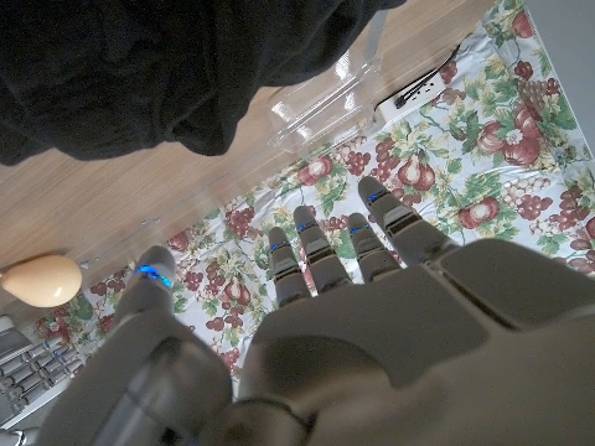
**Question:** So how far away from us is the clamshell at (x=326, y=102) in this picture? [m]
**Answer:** Roughly 0.403 meters from the viewpoint.

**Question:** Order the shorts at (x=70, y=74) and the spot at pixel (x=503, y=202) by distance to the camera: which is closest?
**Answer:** The shorts at (x=70, y=74) is closest.

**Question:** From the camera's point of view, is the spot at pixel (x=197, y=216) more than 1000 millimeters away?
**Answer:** Nope.

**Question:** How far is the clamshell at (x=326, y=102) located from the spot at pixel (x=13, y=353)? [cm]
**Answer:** Straight line: 77.6 centimeters.

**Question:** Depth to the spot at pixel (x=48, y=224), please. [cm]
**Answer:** About 30.2 centimeters from the camera.

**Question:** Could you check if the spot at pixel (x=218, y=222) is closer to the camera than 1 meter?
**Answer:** Yep.

